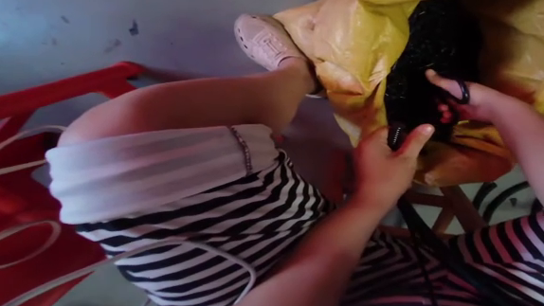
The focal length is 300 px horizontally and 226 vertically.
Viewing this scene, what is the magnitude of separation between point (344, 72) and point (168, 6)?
0.45 m

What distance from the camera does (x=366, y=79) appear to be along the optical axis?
398 millimetres

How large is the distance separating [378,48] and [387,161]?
8.21 inches

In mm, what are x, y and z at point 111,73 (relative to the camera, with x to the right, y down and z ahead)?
(-302, -211, 670)

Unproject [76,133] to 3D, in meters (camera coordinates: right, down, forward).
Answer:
(-0.122, -0.021, 0.240)

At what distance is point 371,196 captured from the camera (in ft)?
0.97

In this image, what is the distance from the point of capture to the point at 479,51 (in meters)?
0.44

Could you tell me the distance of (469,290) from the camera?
302mm

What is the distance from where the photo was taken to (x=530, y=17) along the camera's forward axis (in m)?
0.30

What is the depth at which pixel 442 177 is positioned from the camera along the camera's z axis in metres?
0.52

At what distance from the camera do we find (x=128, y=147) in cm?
22.2

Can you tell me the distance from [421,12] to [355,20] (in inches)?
9.86

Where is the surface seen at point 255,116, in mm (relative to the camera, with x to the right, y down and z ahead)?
(-15, -51, 326)

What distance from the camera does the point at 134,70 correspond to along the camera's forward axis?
2.356 feet

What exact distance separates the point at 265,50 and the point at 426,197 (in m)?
0.55

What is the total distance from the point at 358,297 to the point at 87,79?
631 millimetres

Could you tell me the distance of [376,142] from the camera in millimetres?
325
